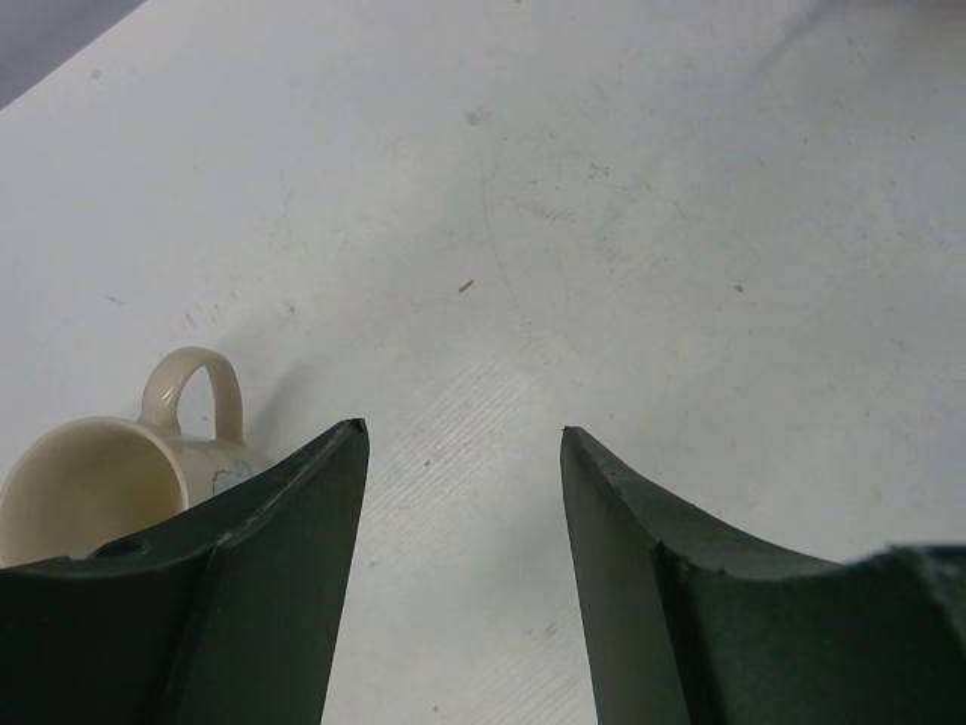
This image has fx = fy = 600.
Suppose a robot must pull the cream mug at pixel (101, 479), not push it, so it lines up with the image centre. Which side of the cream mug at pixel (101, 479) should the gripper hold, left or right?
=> right
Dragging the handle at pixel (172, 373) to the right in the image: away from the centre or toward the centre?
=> toward the centre
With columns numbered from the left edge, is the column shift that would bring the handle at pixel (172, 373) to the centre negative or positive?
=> positive
